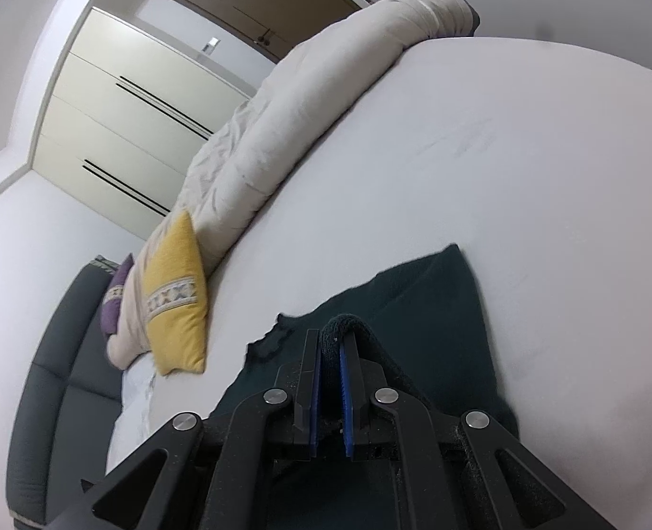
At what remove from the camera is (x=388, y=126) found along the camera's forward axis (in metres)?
0.43

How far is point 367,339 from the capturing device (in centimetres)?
11.8

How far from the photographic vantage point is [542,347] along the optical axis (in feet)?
0.50

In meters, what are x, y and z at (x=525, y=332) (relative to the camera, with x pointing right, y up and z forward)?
(0.139, -0.047, 0.167)

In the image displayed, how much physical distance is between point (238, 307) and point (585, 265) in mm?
581

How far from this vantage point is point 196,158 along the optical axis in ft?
3.19

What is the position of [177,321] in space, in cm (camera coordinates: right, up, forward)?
(-36.4, -13.7, 65.1)

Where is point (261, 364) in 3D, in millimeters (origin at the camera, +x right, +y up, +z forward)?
(-96, -146, 412)

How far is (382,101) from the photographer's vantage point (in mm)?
489

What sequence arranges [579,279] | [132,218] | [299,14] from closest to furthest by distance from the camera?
[579,279], [299,14], [132,218]

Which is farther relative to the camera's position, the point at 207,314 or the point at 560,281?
the point at 207,314

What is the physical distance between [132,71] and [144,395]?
82.58 inches

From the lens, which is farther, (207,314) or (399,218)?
(207,314)

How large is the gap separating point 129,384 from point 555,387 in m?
1.52

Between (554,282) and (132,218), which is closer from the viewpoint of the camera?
(554,282)

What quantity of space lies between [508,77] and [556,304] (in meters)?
0.28

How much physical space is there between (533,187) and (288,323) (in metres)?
0.34

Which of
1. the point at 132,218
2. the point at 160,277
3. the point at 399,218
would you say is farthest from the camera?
the point at 132,218

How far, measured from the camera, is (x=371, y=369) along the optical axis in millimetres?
95

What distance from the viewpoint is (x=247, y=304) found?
0.56 metres

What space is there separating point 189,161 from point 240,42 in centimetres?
109.7

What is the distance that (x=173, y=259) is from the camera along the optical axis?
0.69m

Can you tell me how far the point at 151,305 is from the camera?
2.344 ft
